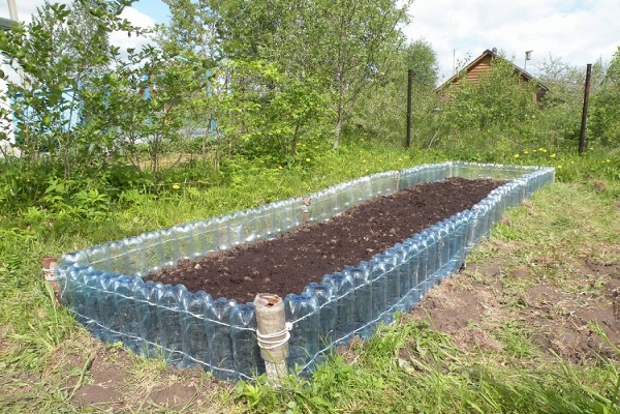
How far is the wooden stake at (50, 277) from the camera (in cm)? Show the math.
Endpoints: (52, 256), (56, 303)
Actual size ≈ 32.0 cm
Size in pixels = √((56 − 52)² + (303 − 256)²) = 47 px
Focal length ≈ 420 px
Depth = focal length × actual size ÷ size in pixels = 420 × 32.0 ÷ 47 = 286.0 cm
